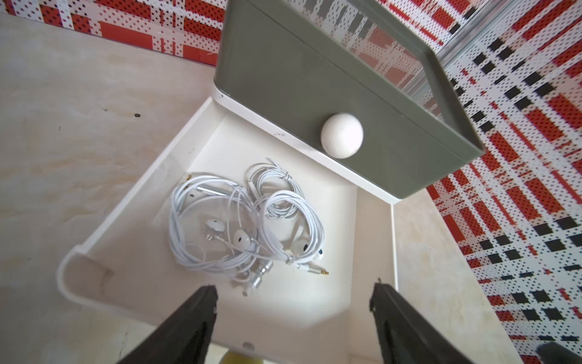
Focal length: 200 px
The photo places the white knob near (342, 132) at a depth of 13.3 cm.
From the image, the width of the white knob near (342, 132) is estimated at 2.8 cm.
